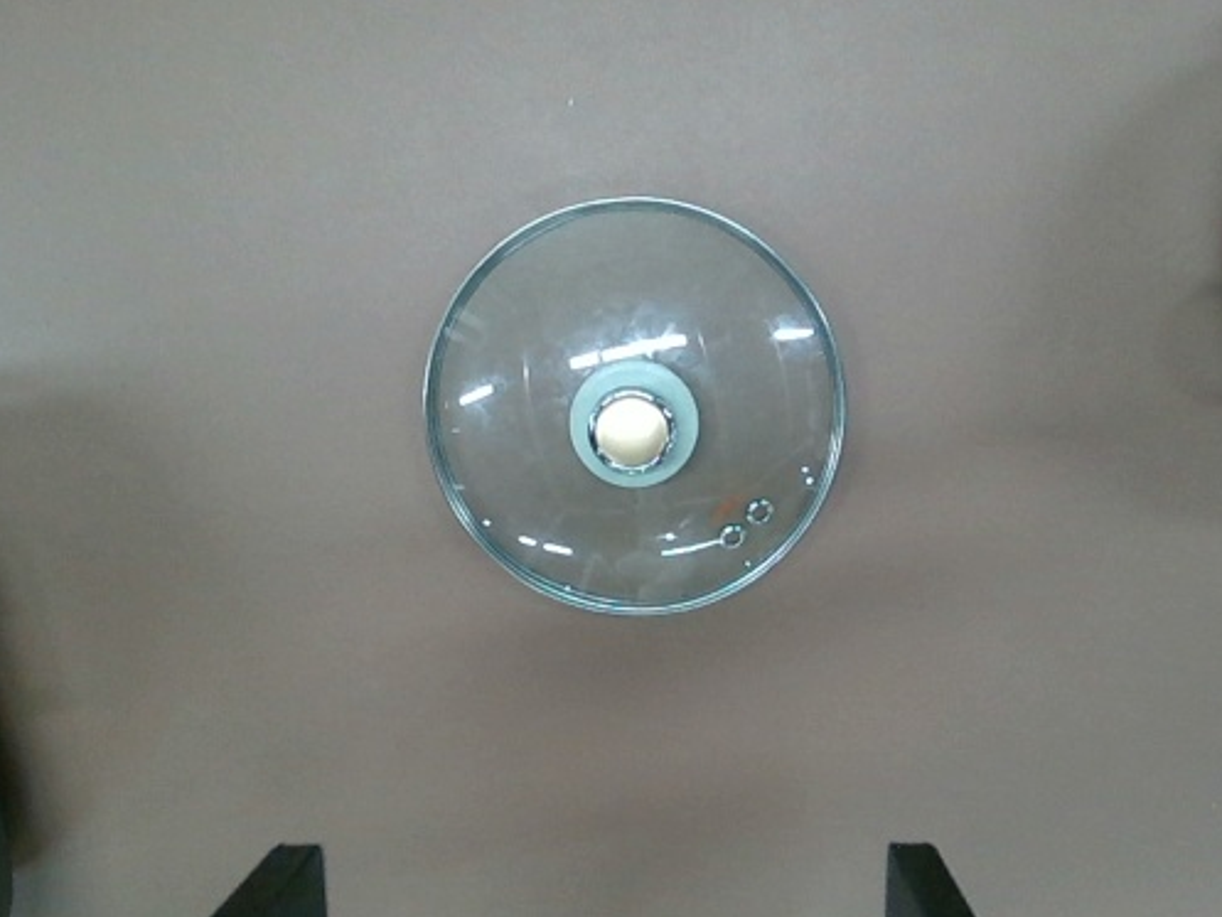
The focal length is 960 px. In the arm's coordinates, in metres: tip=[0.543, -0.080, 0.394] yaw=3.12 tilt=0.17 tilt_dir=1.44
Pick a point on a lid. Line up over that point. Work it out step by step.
Lid: pixel (638, 409)
Where the gripper would land: (662, 449)
Offset right in the image ≈ -0.012 m
Offset up in the image ≈ 0.022 m
Image right, in the arm's axes = (cos(yaw), sin(yaw)) = (cos(3.12), sin(3.12)) = (-1.000, 0.022)
Image up, in the arm's axes = (-sin(yaw), cos(yaw)) = (-0.022, -1.000)
Move = offset right × image right + offset up × image up = -0.012 × (-1.000, 0.022) + 0.022 × (-0.022, -1.000) = (0.012, -0.022) m
Target = tip + move = (0.543, -0.080) + (0.012, -0.022) = (0.555, -0.102) m
Length of the move = √(0.012² + (-0.022)²) = 0.025 m
Lined up already (within 0.02 m)? 0.025 ≥ 0.02, so no
